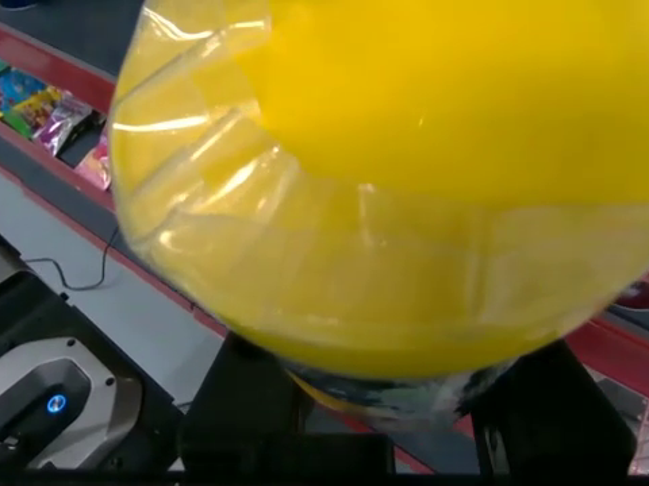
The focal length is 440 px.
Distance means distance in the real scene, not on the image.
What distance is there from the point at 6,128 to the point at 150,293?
1.868 ft

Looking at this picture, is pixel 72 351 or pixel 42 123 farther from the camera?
pixel 42 123

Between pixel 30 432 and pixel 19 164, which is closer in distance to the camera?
pixel 30 432

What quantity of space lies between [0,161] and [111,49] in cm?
139.1

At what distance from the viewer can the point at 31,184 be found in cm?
152.7

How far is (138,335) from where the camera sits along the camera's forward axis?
1.34 meters

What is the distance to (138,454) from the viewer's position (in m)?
0.37

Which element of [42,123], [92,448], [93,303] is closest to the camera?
[92,448]

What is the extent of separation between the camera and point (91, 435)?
37.0 centimetres

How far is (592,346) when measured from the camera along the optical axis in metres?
0.28

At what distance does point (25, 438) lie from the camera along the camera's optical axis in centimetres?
38.2

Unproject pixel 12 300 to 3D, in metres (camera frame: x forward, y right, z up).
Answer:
(0.448, -0.307, -0.057)

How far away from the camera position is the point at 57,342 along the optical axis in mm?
419

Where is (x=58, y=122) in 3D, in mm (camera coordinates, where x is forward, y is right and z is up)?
(1036, -608, 277)

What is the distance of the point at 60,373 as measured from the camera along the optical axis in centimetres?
40.8

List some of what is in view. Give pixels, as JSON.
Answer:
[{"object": "yellow-lidded chip can", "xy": [426, 176]}]

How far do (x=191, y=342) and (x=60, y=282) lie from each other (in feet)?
1.63

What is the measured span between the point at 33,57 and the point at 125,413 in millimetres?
425
